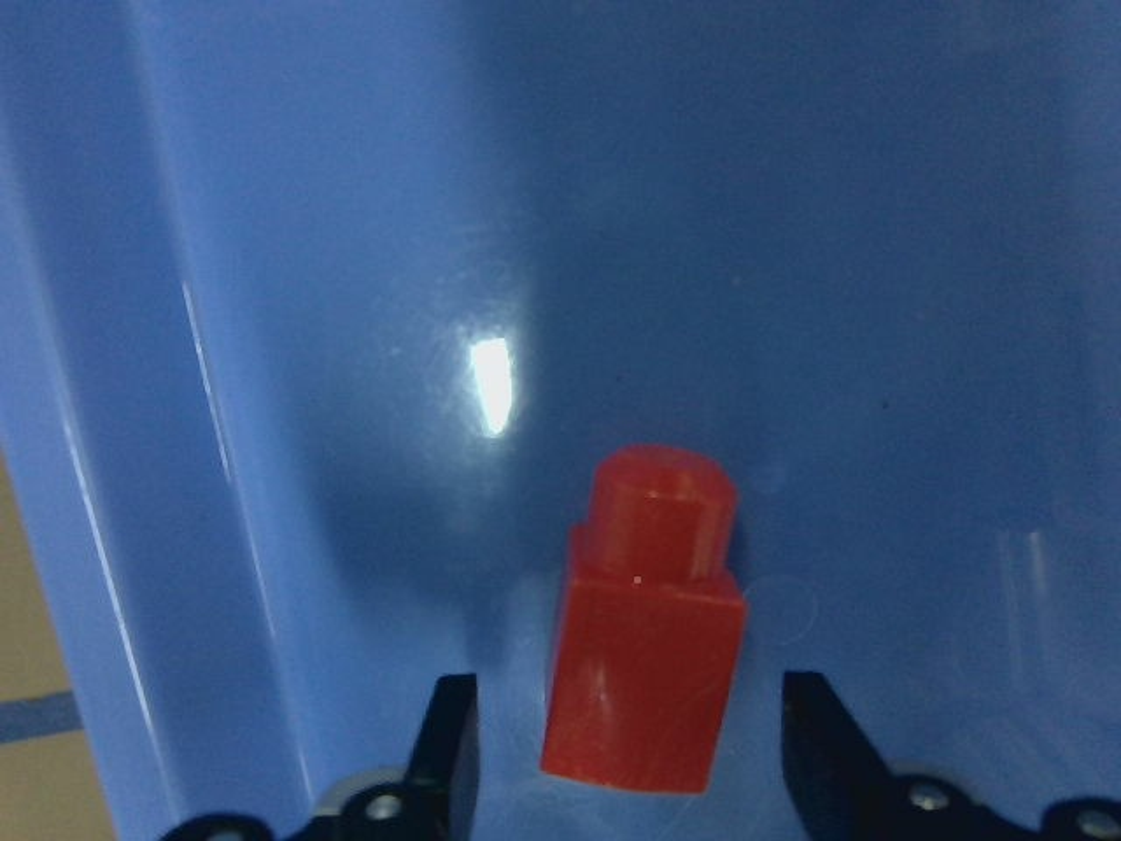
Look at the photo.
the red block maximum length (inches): 2.5
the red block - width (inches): 1.2
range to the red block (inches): 5.6
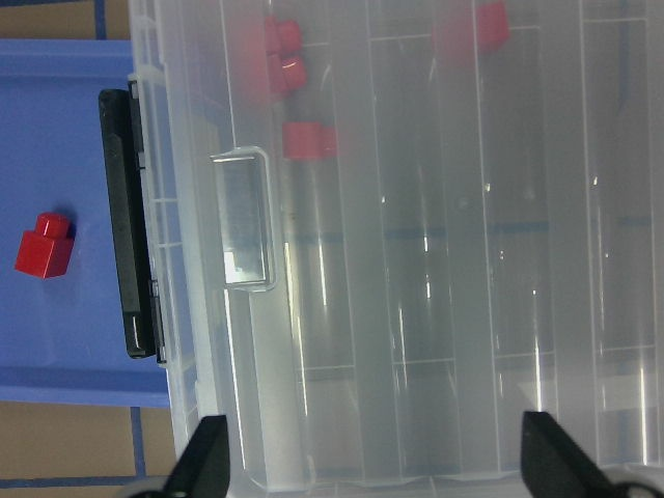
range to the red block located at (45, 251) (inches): 17.4
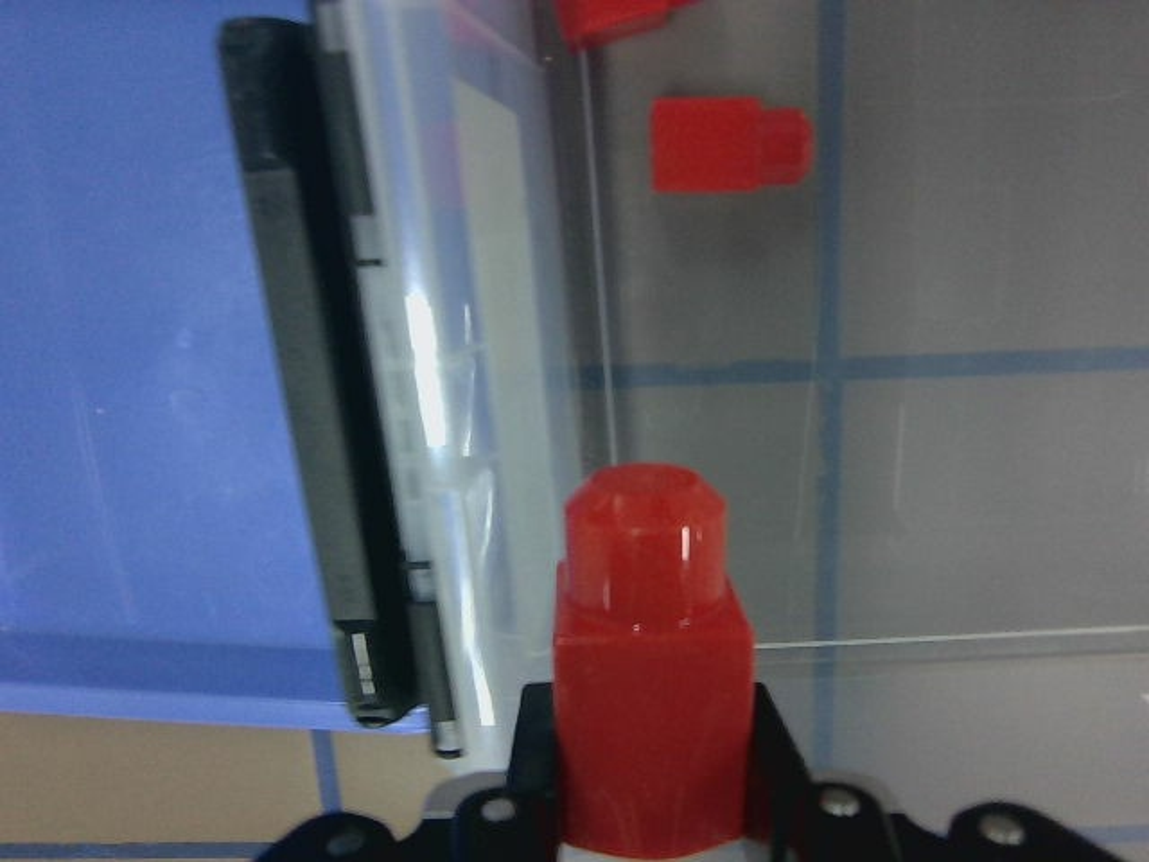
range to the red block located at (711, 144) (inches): 11.5
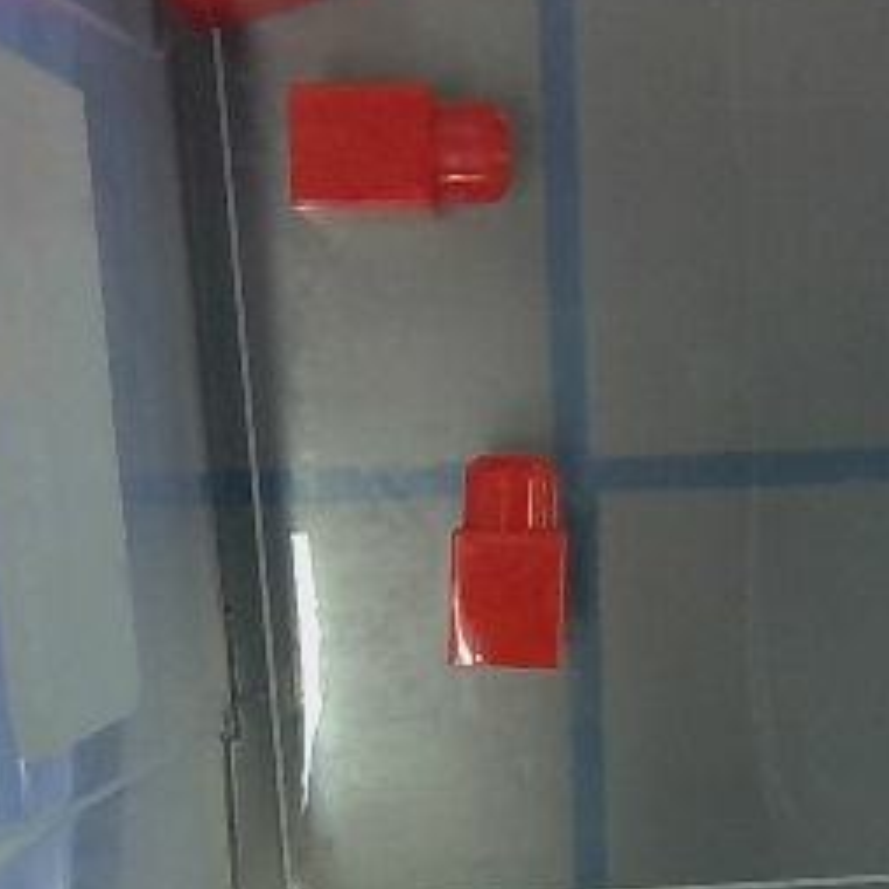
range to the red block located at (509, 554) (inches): 17.3
